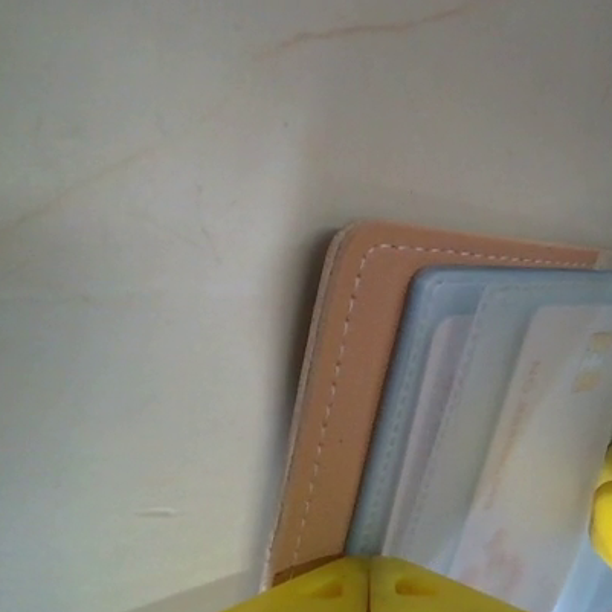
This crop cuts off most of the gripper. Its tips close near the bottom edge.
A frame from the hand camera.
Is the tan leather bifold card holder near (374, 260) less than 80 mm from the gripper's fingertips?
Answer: yes
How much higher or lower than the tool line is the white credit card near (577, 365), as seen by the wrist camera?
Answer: up by 25 mm
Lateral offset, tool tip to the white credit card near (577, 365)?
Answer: right by 38 mm
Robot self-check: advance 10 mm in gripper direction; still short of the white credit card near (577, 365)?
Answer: yes
